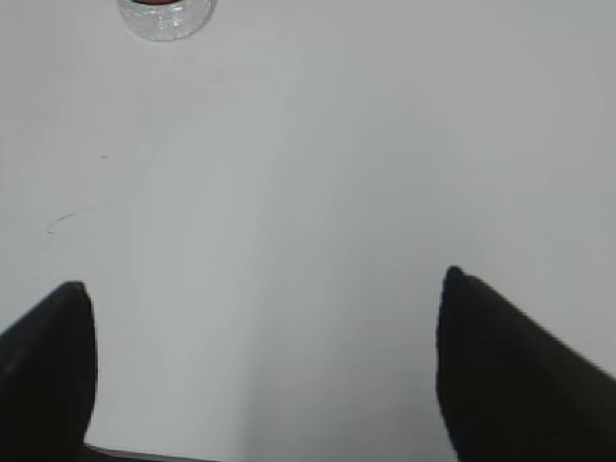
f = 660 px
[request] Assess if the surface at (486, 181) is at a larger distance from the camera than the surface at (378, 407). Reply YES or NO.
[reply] YES
